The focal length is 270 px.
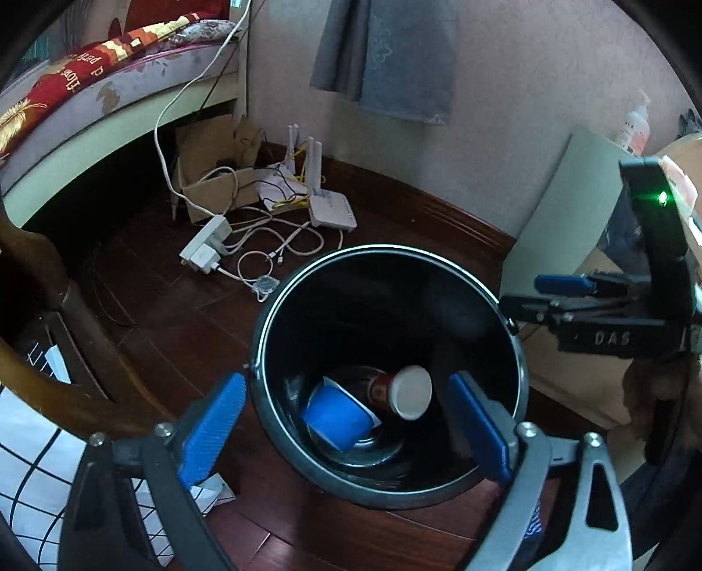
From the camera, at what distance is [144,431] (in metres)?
0.210

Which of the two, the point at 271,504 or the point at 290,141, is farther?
the point at 290,141

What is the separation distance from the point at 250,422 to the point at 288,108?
84.3 centimetres

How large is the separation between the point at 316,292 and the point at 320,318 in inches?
1.91

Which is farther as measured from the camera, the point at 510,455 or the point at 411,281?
the point at 411,281

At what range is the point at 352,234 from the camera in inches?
25.66

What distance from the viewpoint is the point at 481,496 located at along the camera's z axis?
0.327 metres

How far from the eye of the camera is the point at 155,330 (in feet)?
1.461

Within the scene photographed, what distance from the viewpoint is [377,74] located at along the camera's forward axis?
355 mm

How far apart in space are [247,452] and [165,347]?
25.4 centimetres

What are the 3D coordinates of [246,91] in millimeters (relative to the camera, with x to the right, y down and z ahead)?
(-324, -695, 655)

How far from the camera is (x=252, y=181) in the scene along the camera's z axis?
637 mm

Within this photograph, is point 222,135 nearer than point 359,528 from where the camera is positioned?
No

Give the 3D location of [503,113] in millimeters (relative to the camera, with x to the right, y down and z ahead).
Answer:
(363, -421, 418)

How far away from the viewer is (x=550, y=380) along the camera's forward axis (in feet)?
1.297

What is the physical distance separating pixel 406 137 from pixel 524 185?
0.324 meters

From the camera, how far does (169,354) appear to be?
42.2 cm

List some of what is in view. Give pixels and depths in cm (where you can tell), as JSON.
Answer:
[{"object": "wooden chair leg", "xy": [66, 408]}, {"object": "cardboard box", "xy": [215, 171]}, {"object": "black trash bucket", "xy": [307, 281], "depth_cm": 24.8}, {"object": "cabinet", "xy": [566, 220], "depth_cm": 32.7}, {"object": "power strip", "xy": [206, 246], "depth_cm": 51.4}, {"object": "white router", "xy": [331, 211], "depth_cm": 63.8}]
